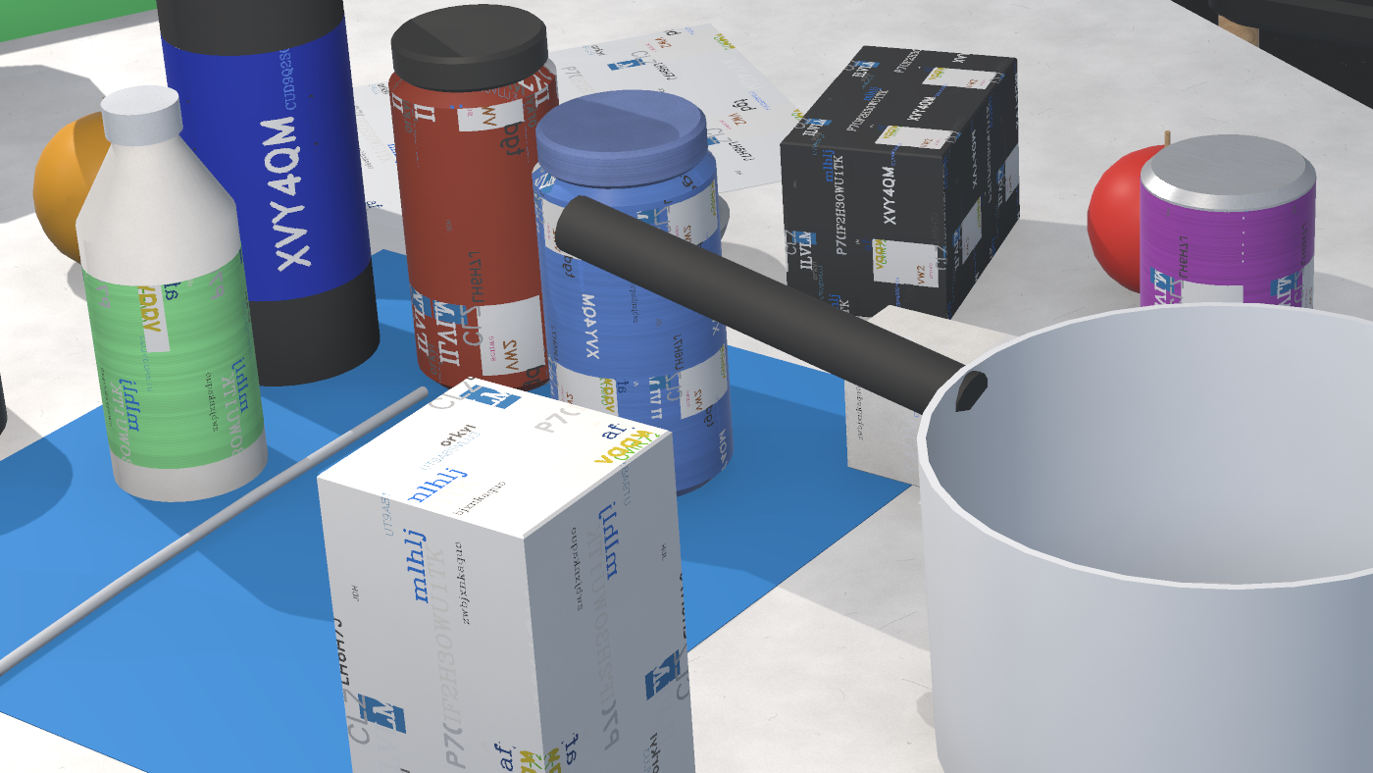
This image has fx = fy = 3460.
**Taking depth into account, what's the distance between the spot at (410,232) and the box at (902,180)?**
0.21 meters

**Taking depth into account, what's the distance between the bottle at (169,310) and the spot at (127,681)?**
0.16 meters

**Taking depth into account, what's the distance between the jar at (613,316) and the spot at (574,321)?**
0.02 meters

